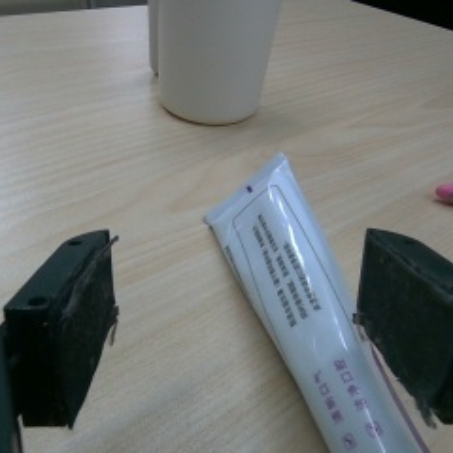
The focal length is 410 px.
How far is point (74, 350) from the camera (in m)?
0.072
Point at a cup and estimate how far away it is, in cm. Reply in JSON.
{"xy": [216, 33], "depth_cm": 22.0}
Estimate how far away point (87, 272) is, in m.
0.079
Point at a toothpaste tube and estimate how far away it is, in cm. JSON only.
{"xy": [263, 223], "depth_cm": 15.4}
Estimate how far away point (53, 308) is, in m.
0.065
